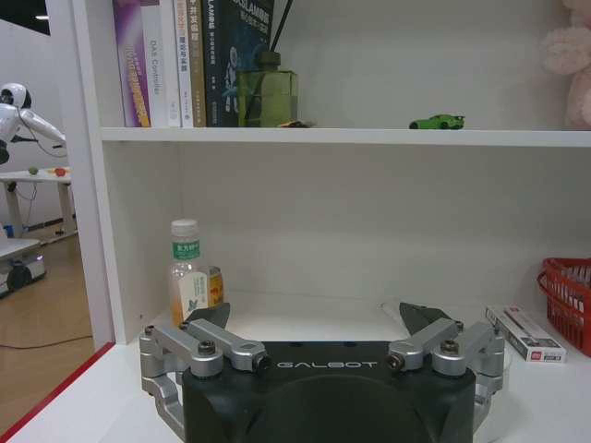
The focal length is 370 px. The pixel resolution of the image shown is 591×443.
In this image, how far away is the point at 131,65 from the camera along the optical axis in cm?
53.9

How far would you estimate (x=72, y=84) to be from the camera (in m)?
0.748

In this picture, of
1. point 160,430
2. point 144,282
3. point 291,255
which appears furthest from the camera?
point 291,255

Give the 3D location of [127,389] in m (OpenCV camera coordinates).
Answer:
(-0.228, 0.220, 0.489)

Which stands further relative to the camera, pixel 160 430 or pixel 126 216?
pixel 126 216

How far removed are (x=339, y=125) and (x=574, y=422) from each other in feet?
1.844

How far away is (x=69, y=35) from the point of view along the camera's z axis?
715 millimetres

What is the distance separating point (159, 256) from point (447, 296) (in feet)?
1.889

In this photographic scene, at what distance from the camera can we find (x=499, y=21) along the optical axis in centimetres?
60.9

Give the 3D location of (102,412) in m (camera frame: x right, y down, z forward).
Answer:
(-0.240, 0.231, 0.449)

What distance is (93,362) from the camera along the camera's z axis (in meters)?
0.566

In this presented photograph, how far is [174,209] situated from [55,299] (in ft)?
7.389

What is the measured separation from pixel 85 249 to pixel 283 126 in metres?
0.603

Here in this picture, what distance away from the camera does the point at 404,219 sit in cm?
71.2

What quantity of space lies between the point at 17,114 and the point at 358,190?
2.884 m

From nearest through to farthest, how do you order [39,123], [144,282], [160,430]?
[160,430] → [144,282] → [39,123]

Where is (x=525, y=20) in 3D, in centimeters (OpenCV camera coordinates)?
(38.6, -34.6, 60.4)

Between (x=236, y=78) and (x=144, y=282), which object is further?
(x=144, y=282)

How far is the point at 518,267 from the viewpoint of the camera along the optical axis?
70.2cm

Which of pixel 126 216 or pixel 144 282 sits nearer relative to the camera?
pixel 126 216

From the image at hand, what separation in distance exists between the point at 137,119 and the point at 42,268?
9.295 feet

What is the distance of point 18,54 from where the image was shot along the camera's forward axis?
392.8 centimetres

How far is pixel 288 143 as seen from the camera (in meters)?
0.710
